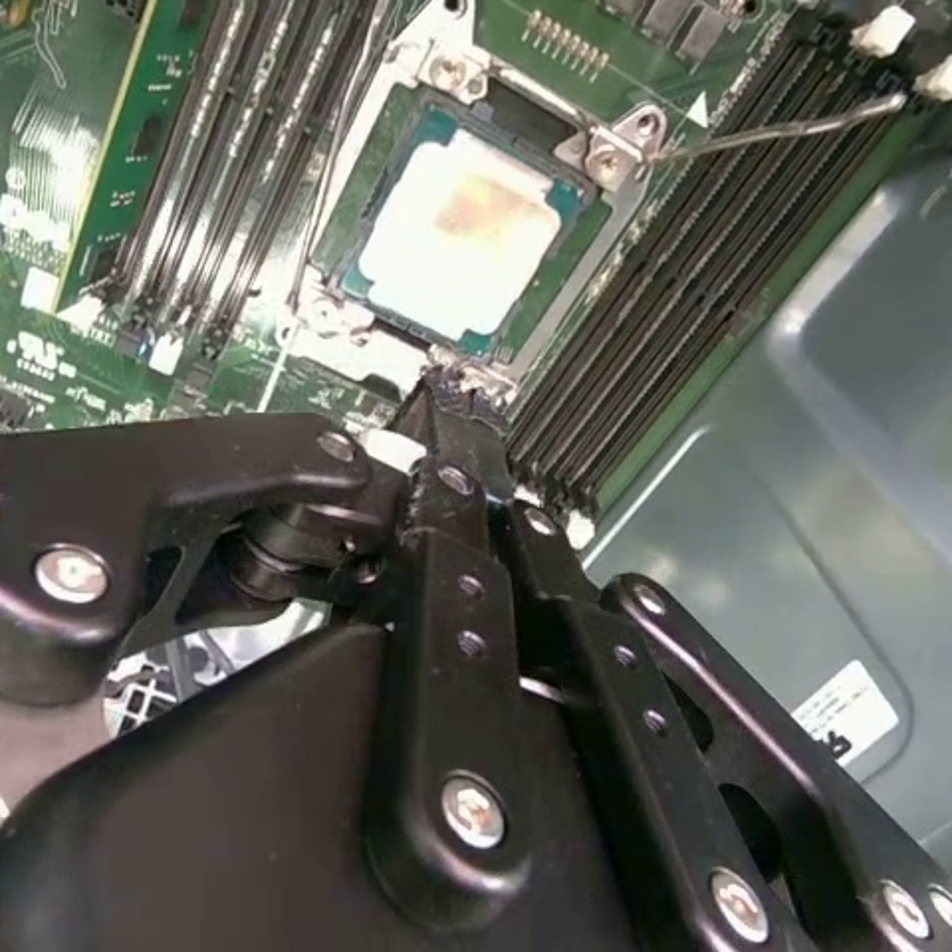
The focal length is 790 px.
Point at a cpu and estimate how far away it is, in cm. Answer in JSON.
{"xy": [459, 237], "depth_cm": 20.4}
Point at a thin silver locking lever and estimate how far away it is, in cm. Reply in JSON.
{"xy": [772, 129], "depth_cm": 18.9}
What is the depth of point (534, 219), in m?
0.20
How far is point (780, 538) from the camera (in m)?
0.19
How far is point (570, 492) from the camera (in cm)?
24.9
